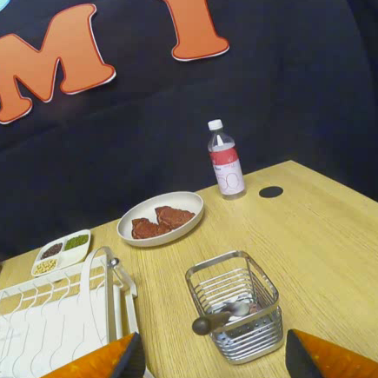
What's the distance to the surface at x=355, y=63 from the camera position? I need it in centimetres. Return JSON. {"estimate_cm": 66.1}
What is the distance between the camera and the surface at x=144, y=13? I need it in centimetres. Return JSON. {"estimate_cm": 59.2}
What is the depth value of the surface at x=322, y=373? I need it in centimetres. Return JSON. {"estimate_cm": 7.9}
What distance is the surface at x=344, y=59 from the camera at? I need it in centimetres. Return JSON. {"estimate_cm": 65.8}
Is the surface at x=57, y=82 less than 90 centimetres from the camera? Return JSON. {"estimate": true}
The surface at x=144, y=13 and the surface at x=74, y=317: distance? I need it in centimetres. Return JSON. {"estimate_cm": 77.5}
